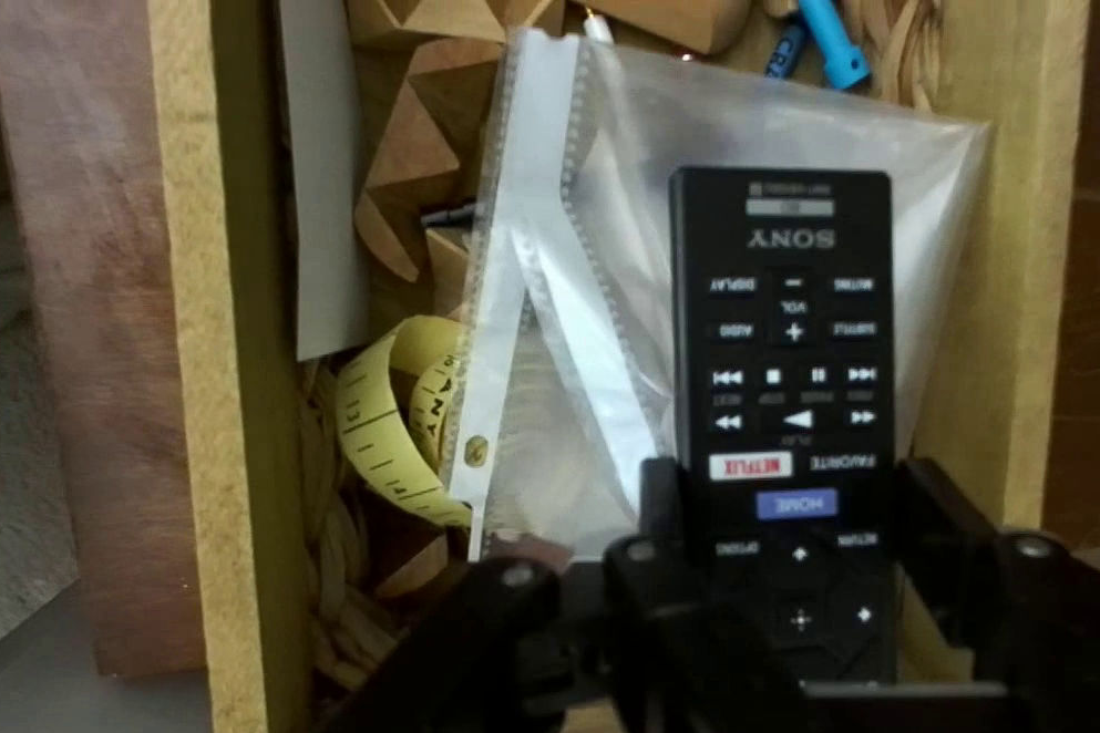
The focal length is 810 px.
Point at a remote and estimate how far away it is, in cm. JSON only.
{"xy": [784, 313], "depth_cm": 15.6}
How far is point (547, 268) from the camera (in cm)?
17.9
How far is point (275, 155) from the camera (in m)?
0.193
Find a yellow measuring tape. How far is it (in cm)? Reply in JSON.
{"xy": [390, 446], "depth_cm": 22.3}
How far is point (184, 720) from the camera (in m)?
0.290
